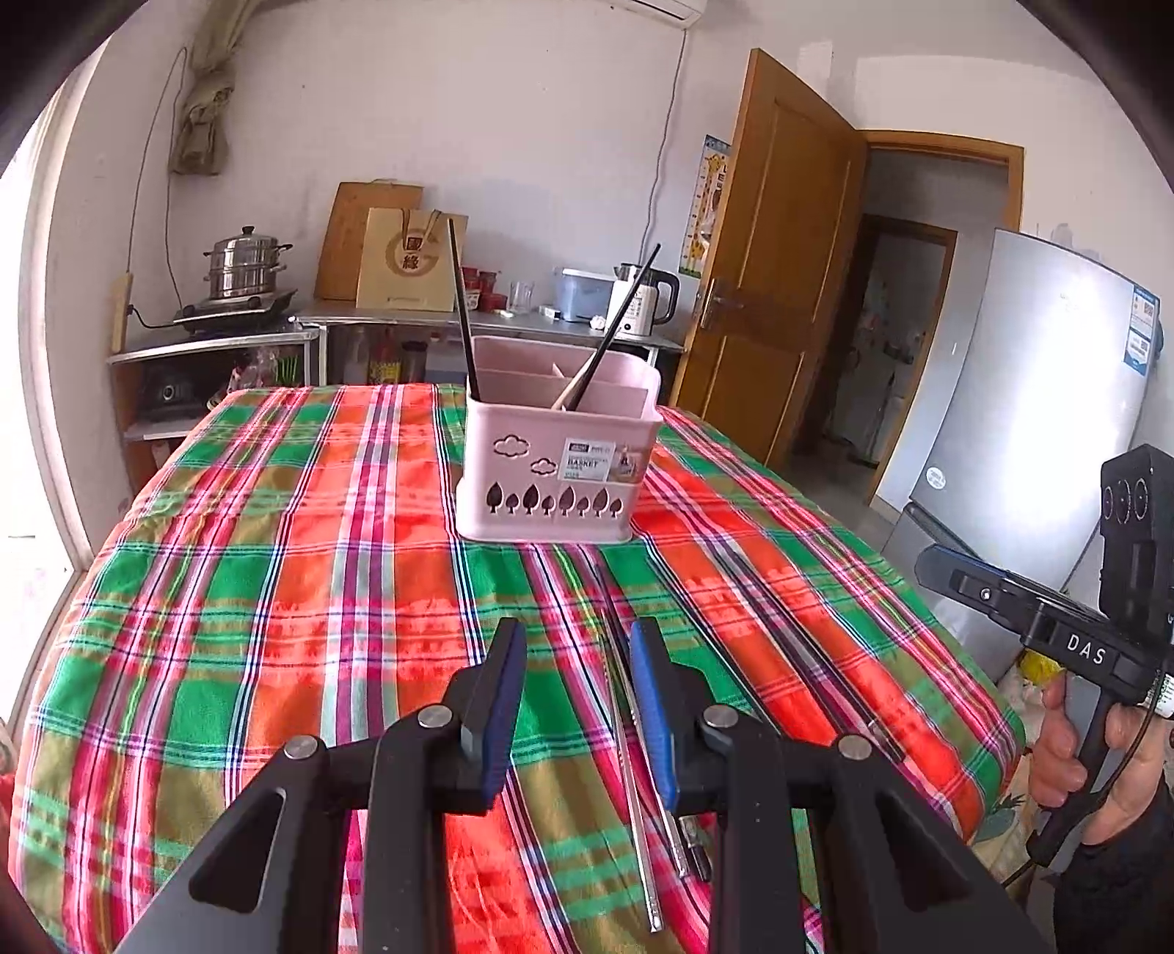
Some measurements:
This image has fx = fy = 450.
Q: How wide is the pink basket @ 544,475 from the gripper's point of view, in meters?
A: 0.138
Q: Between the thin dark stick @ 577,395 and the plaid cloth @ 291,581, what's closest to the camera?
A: plaid cloth
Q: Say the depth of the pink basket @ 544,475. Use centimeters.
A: 33.3
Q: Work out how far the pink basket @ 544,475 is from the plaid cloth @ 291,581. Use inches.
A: 7.8
